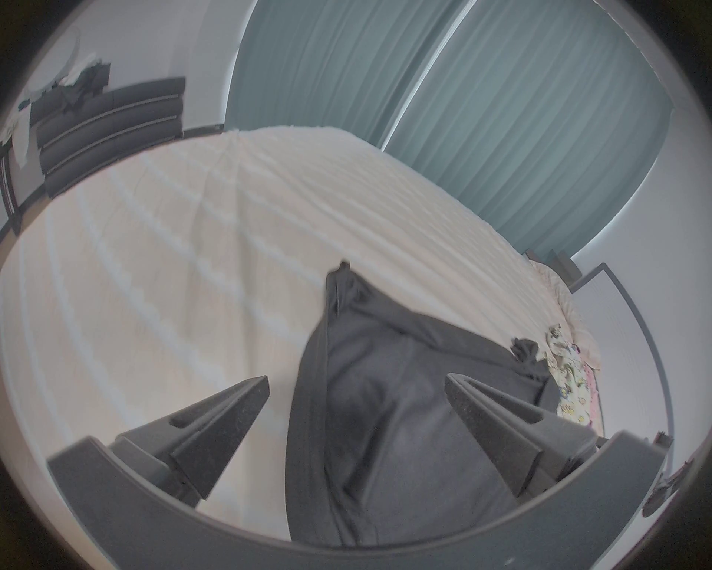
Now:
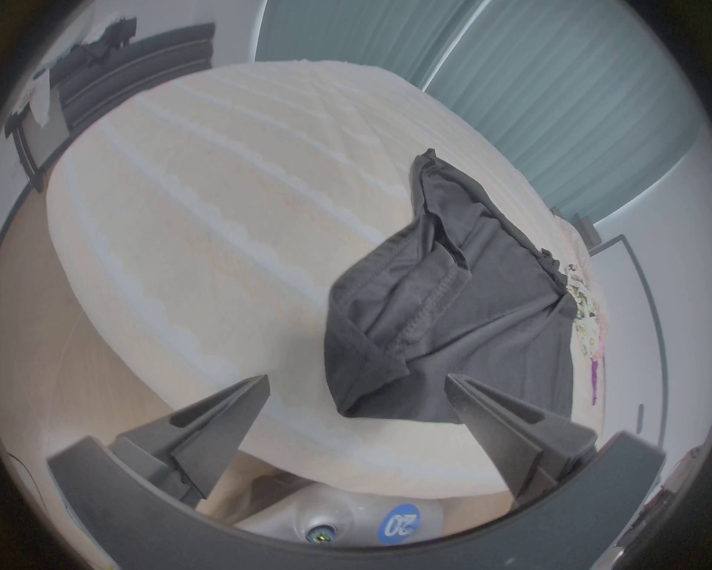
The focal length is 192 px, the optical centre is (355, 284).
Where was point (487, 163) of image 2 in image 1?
[443, 233]
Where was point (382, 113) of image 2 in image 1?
[288, 206]
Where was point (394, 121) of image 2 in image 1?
[303, 216]
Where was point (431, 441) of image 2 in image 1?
out of view
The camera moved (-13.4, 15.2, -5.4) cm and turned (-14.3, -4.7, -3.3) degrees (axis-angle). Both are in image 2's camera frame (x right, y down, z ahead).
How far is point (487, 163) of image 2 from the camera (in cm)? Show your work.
In image 1: (443, 233)
Lens distortion: too large to triangulate
Estimated depth ≈ 48.8 cm
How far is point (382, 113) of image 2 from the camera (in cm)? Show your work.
In image 1: (288, 206)
Lens distortion: too large to triangulate
Estimated depth ≈ 31.6 cm
